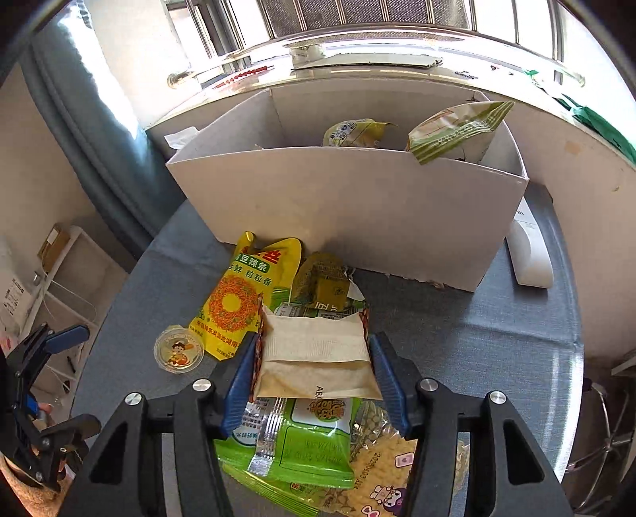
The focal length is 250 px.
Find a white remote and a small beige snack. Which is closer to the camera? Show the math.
White remote: pixel (522, 255), depth: about 16.7 cm
Small beige snack: pixel (312, 358), depth: about 10.1 cm
Depths: 10.1 < 16.7
Closer: small beige snack
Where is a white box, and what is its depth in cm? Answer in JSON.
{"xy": [392, 214], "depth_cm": 15.0}
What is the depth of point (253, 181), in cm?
17.1
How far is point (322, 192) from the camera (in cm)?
15.8
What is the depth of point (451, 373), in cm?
15.2
